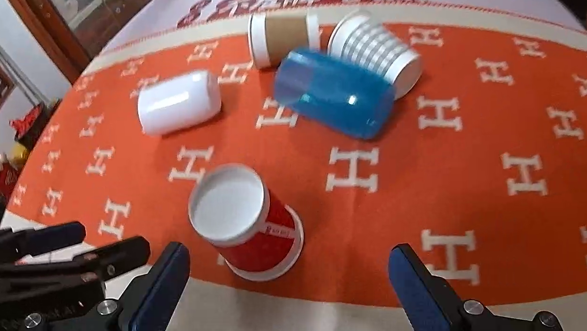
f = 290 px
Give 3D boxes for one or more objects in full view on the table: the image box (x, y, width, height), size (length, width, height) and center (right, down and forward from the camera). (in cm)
1. red paper cup: [188, 164, 116, 118], [6.4, 6.0, 7.8], [-2.9, 4.6, 21.0] cm
2. blue plastic cup: [274, 48, 121, 91], [10.6, 5.6, 6.2], [3.9, -6.2, 27.4] cm

